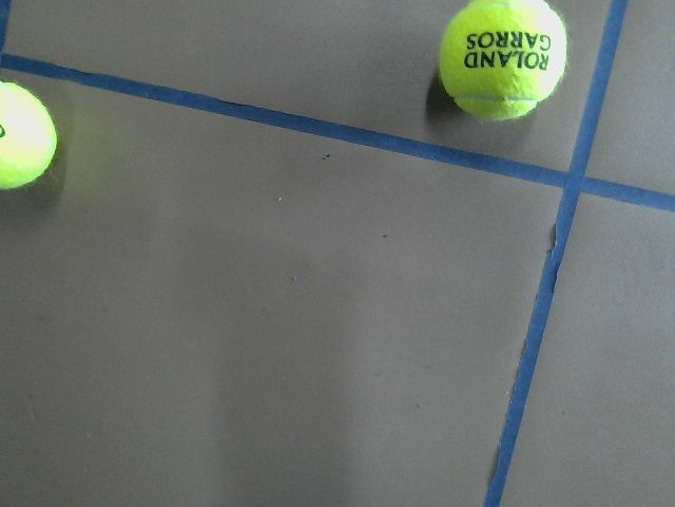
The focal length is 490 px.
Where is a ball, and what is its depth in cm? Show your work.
Position in the image: (502, 47)
Endpoints: (440, 60), (565, 60)
Size in pixels = 565 - 440 = 125 px
True size ≈ 6.7 cm
Distance from the camera = focal length × true size / size in pixels = 490 × 6.7 / 125 = 26.3 cm
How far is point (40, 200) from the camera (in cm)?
34.4
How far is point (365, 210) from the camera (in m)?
0.327
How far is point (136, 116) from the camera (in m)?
0.335
